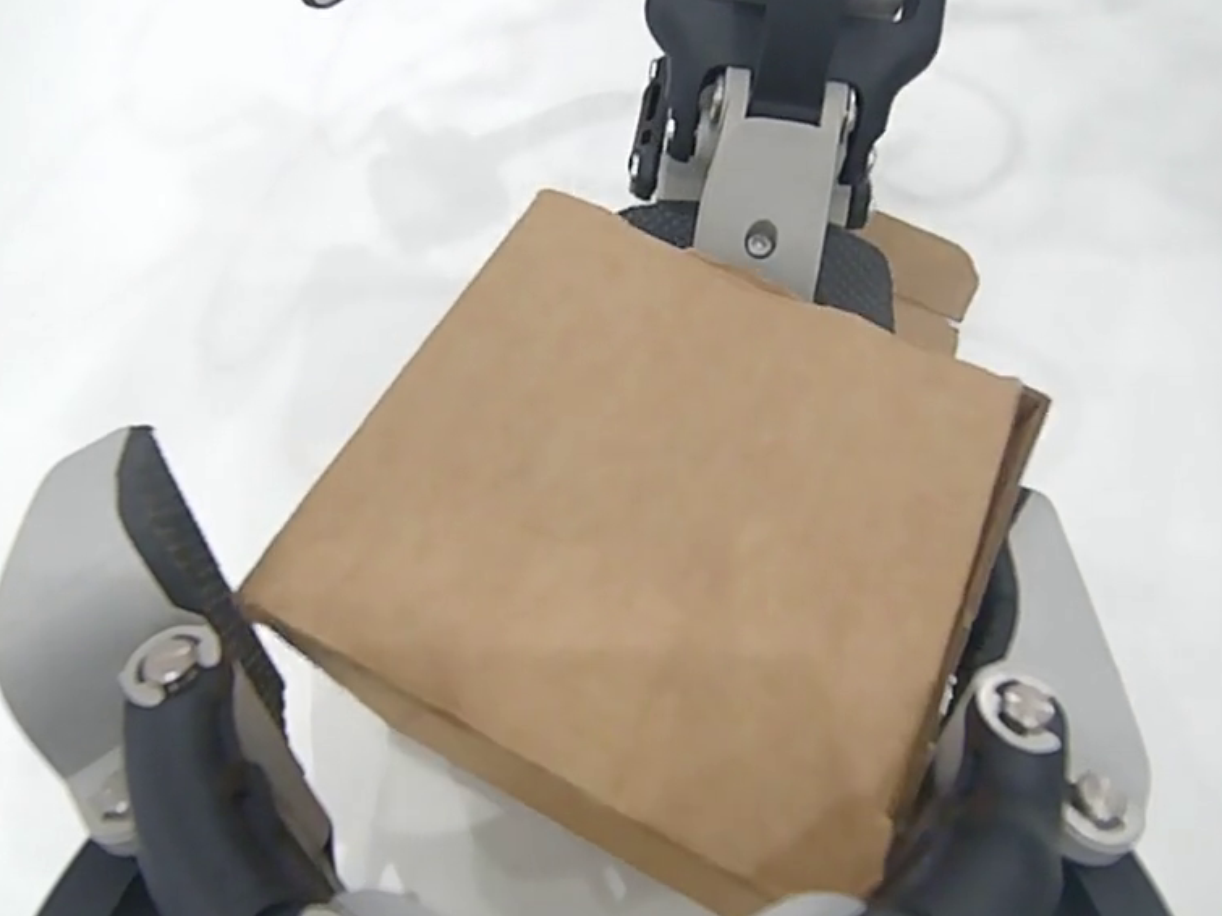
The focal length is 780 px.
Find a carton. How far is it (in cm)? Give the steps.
Pixel: (667, 429)
Edge pixels: (401, 373), (941, 681)
Apparent size = sqrt((941 - 401)^2 + (681 - 373)^2) = 622 px
True size: about 8.2 cm
Distance from the camera = focal length * true size / apparent size = 780 * 8.2 / 622 = 10.3 cm
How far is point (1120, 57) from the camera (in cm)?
28.1
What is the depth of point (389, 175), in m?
0.240
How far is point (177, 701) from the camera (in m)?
0.073
